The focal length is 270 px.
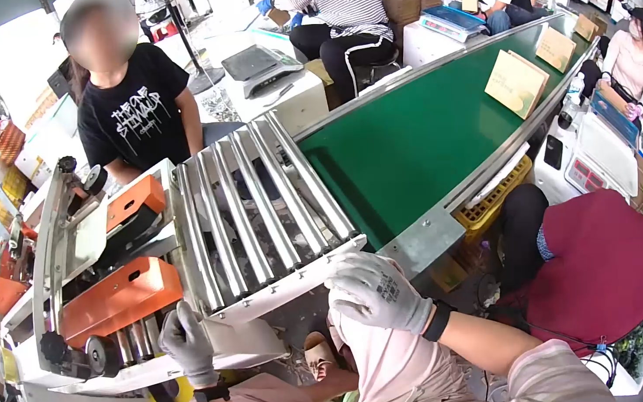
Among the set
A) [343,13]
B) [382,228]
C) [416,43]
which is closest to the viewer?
[382,228]

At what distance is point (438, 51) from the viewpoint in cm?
121.1

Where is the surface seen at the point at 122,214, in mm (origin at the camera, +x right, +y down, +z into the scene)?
(-449, 38, 485)

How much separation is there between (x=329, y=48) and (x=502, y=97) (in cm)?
73.0

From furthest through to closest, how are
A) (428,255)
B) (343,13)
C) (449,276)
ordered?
1. (343,13)
2. (449,276)
3. (428,255)

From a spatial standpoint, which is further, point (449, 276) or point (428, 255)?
point (449, 276)

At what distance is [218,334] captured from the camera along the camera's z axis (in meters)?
0.454

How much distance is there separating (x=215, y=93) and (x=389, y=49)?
1.240 meters

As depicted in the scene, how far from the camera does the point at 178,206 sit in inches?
23.17

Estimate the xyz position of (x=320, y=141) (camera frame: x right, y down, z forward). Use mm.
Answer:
(-4, -187, 831)

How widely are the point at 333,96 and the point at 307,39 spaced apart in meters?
0.431

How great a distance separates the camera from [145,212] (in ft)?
1.741

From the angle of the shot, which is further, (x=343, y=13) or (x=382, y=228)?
(x=343, y=13)

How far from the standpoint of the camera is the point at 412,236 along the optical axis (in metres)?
0.577

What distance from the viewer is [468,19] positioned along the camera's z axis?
1.099m

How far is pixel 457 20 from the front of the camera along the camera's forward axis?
3.640 ft

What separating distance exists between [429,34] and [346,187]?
114.6cm

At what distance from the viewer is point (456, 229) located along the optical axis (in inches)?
22.10

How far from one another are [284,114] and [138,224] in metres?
0.782

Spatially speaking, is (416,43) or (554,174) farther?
(416,43)

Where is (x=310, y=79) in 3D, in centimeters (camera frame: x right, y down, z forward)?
(-5.2, -54.1, 112.0)

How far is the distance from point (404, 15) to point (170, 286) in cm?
180.1

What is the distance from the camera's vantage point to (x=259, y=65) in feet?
3.600
